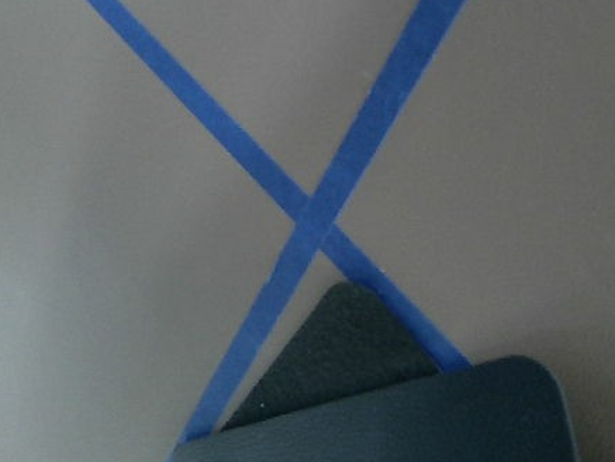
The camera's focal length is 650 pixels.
How far is it from the point at x=249, y=59 over to the point at x=14, y=327 (centimeters)? -> About 22.1 centimetres
Report the depth value at the point at x=555, y=0. In centimeters, please. -> About 12.8 centimetres
How much distance lies between the point at x=555, y=0 and the point at x=31, y=133, point to point (centimeters)? -> About 22.7 centimetres
How far does the point at x=31, y=133 lie from the point of view of this shot (centimeters)? -> About 28.0 centimetres
Who is nearer to the camera, the point at x=337, y=190 or the point at x=180, y=165? -> The point at x=337, y=190
Quick one: depth of the point at x=511, y=296 (centimeters)? -> About 15.0 centimetres
